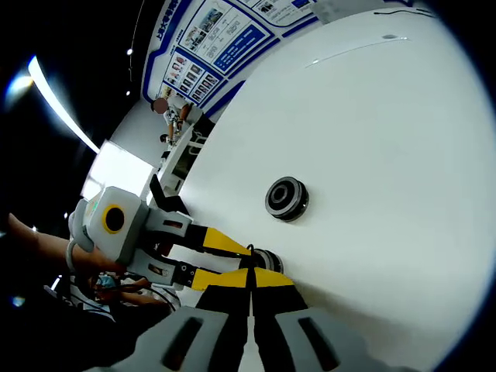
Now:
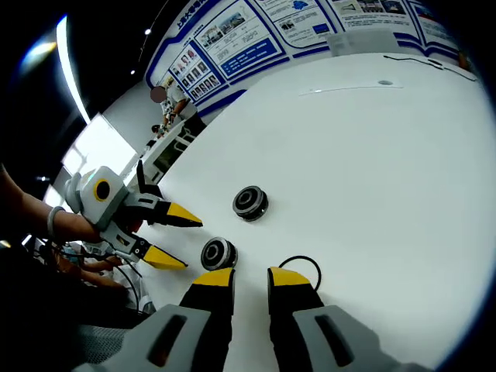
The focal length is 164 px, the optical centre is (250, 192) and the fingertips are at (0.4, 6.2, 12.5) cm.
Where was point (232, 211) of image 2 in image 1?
[267, 213]
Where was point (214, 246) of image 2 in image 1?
[254, 262]
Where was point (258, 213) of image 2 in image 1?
[300, 210]
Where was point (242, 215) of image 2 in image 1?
[280, 216]
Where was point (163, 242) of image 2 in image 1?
[208, 262]
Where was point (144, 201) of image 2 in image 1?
[171, 224]
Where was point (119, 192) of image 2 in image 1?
[137, 215]
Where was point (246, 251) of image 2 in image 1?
[293, 259]
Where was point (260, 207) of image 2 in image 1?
[301, 202]
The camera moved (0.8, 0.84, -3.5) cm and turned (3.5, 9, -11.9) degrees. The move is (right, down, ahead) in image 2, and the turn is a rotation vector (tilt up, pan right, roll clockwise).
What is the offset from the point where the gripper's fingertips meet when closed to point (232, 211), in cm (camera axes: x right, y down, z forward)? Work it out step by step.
Same point in image 1: (267, 213)
Lens distortion: too large to triangulate
Depth by eye ≈ 22.5 cm
Right of the camera ≈ -2.5 cm
Down from the camera ≈ 2.8 cm
From the fingertips = (right, down, depth) − fingertips = (-2.5, 2.8, 22.5) − (0.4, 6.2, 12.5) = (-2.9, -3.4, 10.0) cm
If I closed now, would that point be between the fingertips? no
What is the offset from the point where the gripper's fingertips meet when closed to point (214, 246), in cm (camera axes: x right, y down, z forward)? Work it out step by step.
Same point in image 1: (254, 262)
Lens distortion: small
Corrected for the turn = (254, 262) rotated by (-3.5, -9, 11.9) degrees = (212, 272)
Shift in y = 272 − 246 = 26 px
Pixels from centre = 272 − 192 = 80 px
Depth = (focal length × move down − pixels from centre × move ahead) / shift = (164 × 0.84 − 80 × (-3.5)) / 26 = (137.76 − (-280)) / 26 = 417.76 / 26 = 16.1 cm
Right of the camera ≈ -3.8 cm
Down from the camera ≈ 5.6 cm
From the fingertips = (right, down, depth) − fingertips = (-3.8, 5.6, 16.1) − (0.4, 6.2, 12.5) = (-4.2, -0.6, 3.6) cm
If I closed now, would that point be between the fingertips? no
